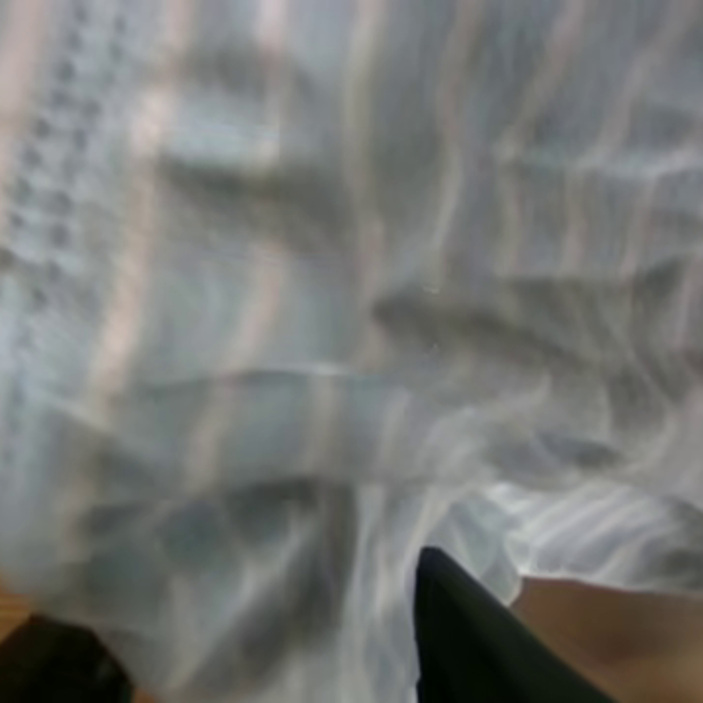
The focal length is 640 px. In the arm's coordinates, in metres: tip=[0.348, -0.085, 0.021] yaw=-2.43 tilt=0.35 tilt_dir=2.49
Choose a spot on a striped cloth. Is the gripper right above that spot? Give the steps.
Striped cloth: pixel (276, 289)
Going straight down, the gripper lands at: (270, 511)
Error right in the picture ≈ 0.001 m
Error up in the picture ≈ 0.038 m
Picture right, in the arm's axes = (cos(yaw), sin(yaw)) = (cos(-2.43), sin(-2.43)) = (-0.757, -0.653)
Picture up, in the arm's axes = (-sin(yaw), cos(yaw)) = (0.653, -0.757)
Move = error right · picture right + error up · picture up = 0.001 · (-0.757, -0.653) + 0.038 · (0.653, -0.757) = (0.024, -0.029) m
New position = tip + move = (0.348, -0.085) + (0.024, -0.029) = (0.372, -0.114) m
Length of the move = √(0.024² + (-0.029)²) = 0.038 m
Lined up (within 0.02 m)? 0.038 ≥ 0.02, so no
